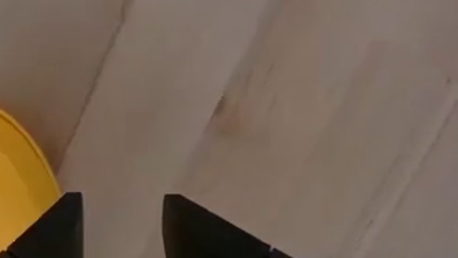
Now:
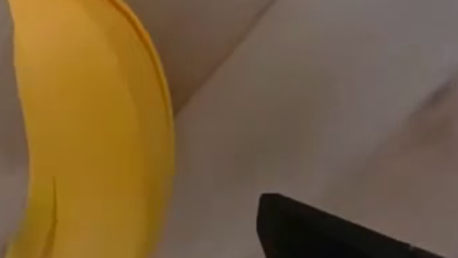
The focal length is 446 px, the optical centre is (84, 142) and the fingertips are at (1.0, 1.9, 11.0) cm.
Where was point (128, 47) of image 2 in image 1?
[12, 145]
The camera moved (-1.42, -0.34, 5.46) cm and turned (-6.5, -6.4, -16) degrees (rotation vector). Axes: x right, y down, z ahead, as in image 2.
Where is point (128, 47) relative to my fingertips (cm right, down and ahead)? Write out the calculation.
Same point in image 1: (12, 145)
Lens distortion: small
Without the rotation = (12, 145) rotated by (6.5, 6.4, 16) degrees = (70, 82)
Disparity in x = 70 - 128 = -58 px
Pixels from centre = 70 - 84 = -14 px
Depth = (focal length * move right - pixels from centre * move ahead) / disparity = (446 * (-1.42) - (-14) * 5.46) / (-58) = (-633.32 - (-76.44)) / (-58) = -556.88 / (-58) = 9.6 cm
Right of the camera = (x - centre x) * depth / focal length = (128 - 84) * 9.6 / 446 = 0.9 cm
Down from the camera = (y - centre y) * depth / focal length = (47 - 142) * 9.6 / 446 = -2.0 cm
Offset = (right, down, depth) - fingertips = (0.9, -2.0, 9.6) - (1.0, 1.9, 11.0) = (-0.1, -3.9, -1.4) cm
Is that point where the fingertips would close? no
